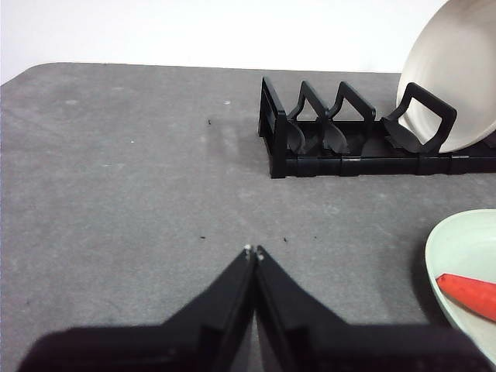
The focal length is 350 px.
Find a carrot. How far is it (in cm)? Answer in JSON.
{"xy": [471, 293], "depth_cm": 25.2}
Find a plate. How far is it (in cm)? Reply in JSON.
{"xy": [465, 256], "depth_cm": 29.9}
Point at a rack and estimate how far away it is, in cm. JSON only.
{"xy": [349, 146], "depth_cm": 42.6}
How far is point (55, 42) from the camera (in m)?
0.685
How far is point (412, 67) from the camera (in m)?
0.496
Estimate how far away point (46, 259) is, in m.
0.282
